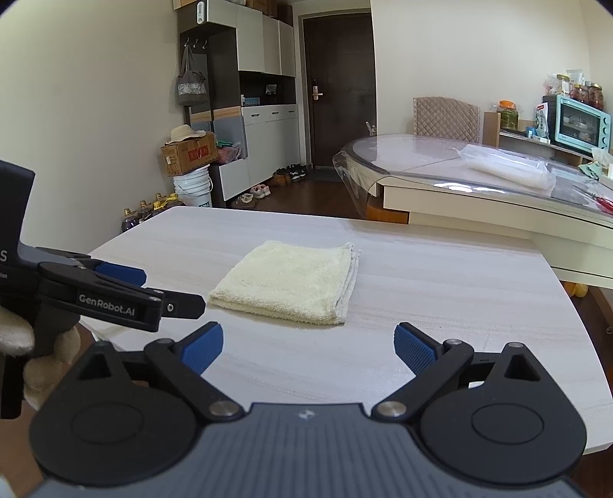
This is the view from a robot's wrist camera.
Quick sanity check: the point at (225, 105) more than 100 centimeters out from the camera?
Yes.
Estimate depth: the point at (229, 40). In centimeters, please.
190.1 centimeters.
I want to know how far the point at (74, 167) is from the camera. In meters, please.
1.257 meters.
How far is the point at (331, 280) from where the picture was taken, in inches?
12.2 inches.
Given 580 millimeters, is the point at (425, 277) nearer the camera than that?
Yes.
